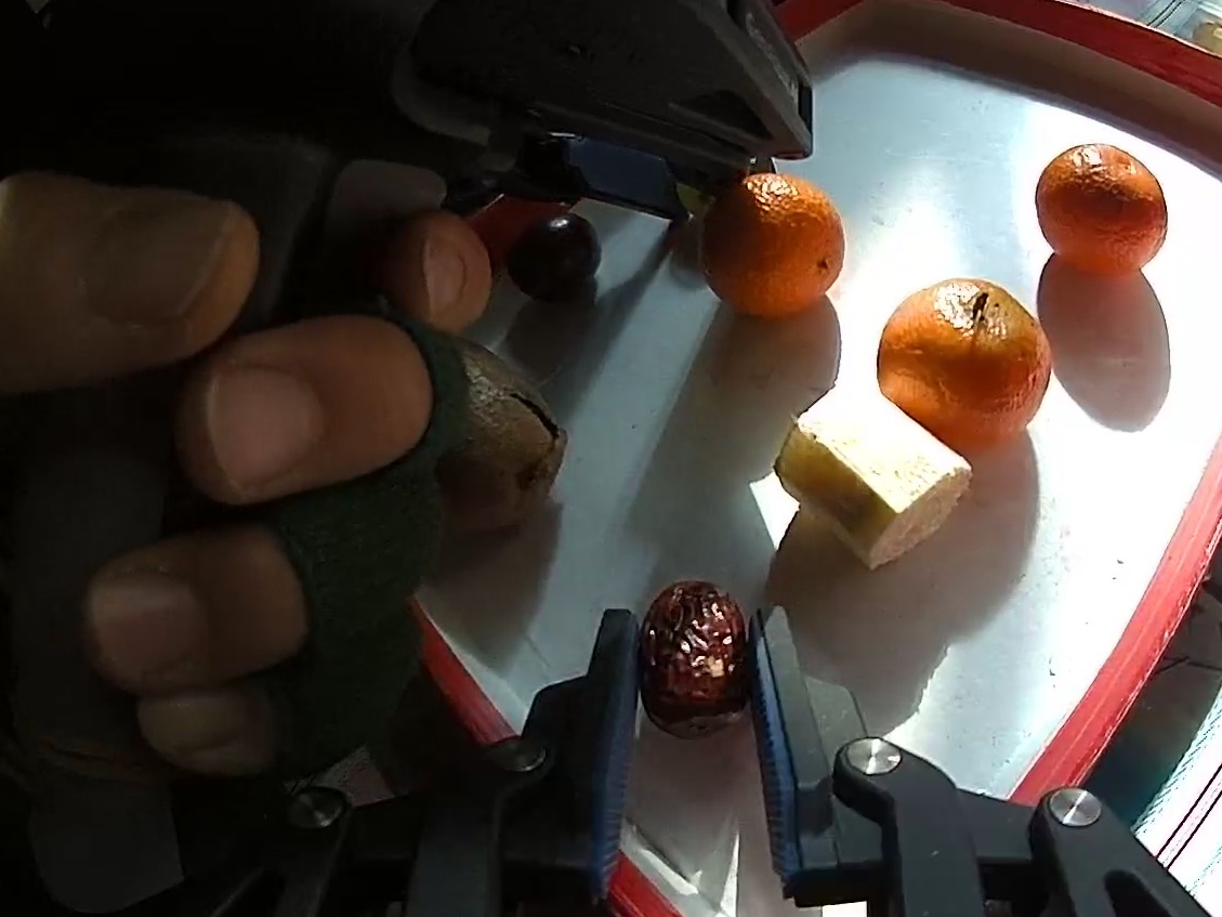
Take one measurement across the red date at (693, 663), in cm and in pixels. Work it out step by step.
True size ≈ 2.8 cm
Opposite edges: (691, 580), (696, 737)
Size in the image = √((696 - 691)² + (737 - 580)²) = 157 px
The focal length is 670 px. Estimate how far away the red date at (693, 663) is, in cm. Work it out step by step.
Distance = focal length · true size / size in the image = 670 · 2.8 / 157 = 11.9 cm
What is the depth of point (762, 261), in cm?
14.3
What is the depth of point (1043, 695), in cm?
10.6
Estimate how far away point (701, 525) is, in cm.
14.3
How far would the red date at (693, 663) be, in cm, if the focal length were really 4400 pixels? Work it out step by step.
Distance = focal length · true size / size in the image = 4400 · 2.8 / 157 = 78.5 cm
